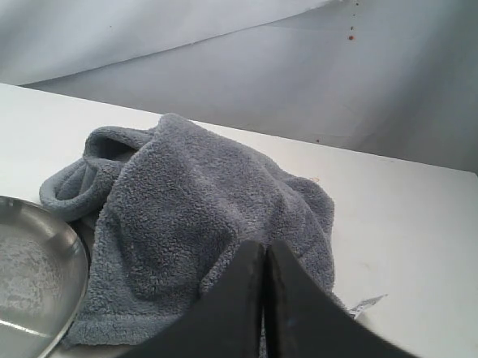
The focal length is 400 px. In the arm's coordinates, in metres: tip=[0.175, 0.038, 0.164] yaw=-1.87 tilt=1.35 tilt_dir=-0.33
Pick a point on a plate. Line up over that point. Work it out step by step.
Plate: pixel (44, 260)
Going straight down, the gripper lands: below the image
Error right in the image ≈ -0.163 m
Error up in the image ≈ 0.180 m
Image right, in the arm's axes = (cos(yaw), sin(yaw)) = (cos(-1.87), sin(-1.87)) = (-0.295, -0.956)
Image up, in the arm's axes = (-sin(yaw), cos(yaw)) = (0.956, -0.295)
Move = error right × image right + error up × image up = -0.163 × (-0.295, -0.956) + 0.180 × (0.956, -0.295) = (0.220, 0.103) m
Target = tip + move = (0.175, 0.038) + (0.220, 0.103) = (0.395, 0.141) m
Distance to move = √(0.220² + 0.103²) = 0.243 m
Lined up to begin with (within 0.02 m)? 0.243 ≥ 0.02, so no
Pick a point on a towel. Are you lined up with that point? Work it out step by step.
Towel: pixel (172, 194)
Going straight down, the gripper lands: below the image
Error right in the image ≈ -0.054 m
Error up in the image ≈ 0.175 m
Image right, in the arm's axes = (cos(yaw), sin(yaw)) = (cos(-1.87), sin(-1.87)) = (-0.295, -0.956)
Image up, in the arm's axes = (-sin(yaw), cos(yaw)) = (0.956, -0.295)
Move = error right × image right + error up × image up = -0.054 × (-0.295, -0.956) + 0.175 × (0.956, -0.295) = (0.183, 0.000) m
Target = tip + move = (0.175, 0.038) + (0.183, 0.000) = (0.358, 0.038) m
Distance to move = √(0.183² + 0.000²) = 0.183 m
Lined up (within 0.02 m)? 0.183 ≥ 0.02, so no
